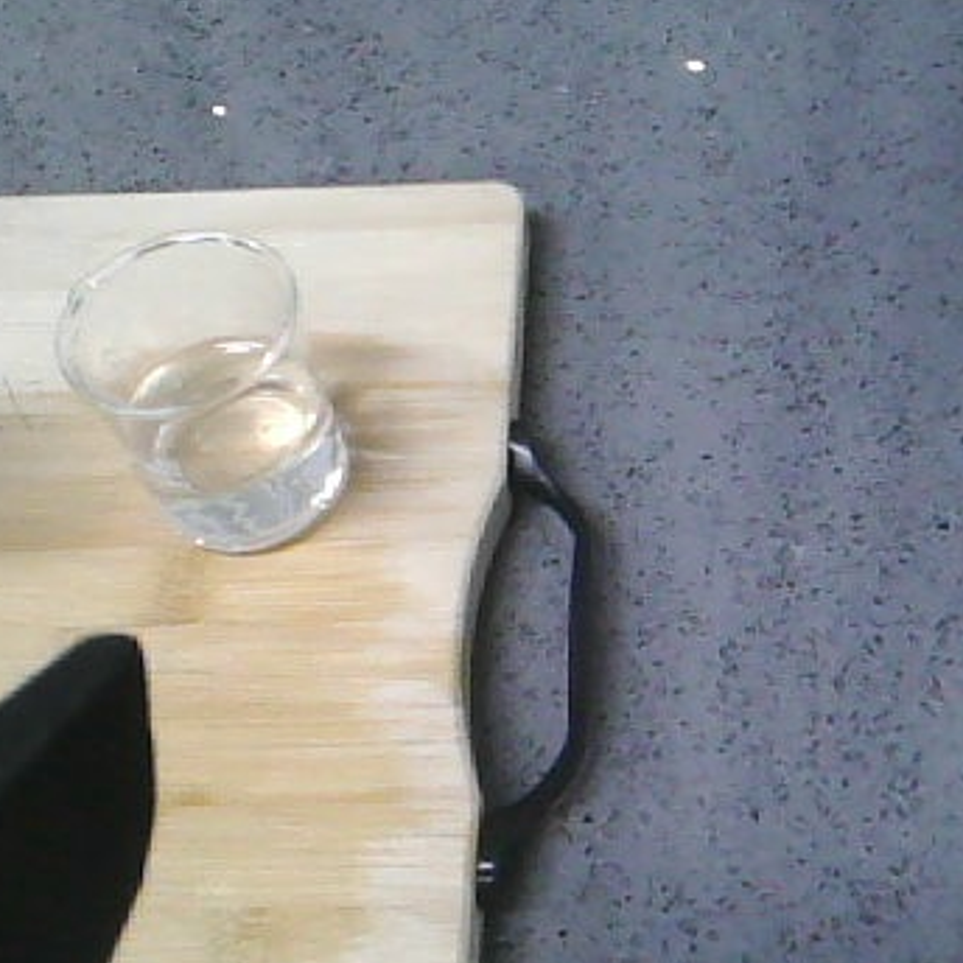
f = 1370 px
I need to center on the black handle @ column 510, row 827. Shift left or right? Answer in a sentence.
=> From the hand's current position, the black handle @ column 510, row 827 is to the left.
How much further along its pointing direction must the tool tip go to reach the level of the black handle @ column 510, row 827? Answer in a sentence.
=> The axial distance from the jaws to the black handle @ column 510, row 827 is 0.127 m.
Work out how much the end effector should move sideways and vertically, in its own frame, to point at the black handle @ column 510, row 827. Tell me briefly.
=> Shift 0.020 m left and 0.115 m down.
